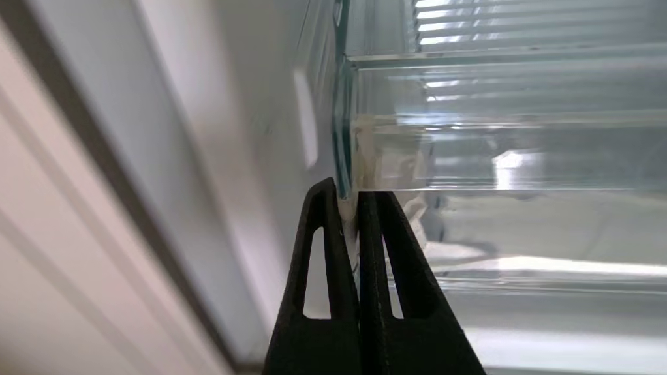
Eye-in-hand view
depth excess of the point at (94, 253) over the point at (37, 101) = 6.7 centimeters
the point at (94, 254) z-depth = 21.5 centimeters
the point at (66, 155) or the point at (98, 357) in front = the point at (66, 155)
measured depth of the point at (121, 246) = 21.0 centimeters
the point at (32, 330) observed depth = 29.3 centimeters
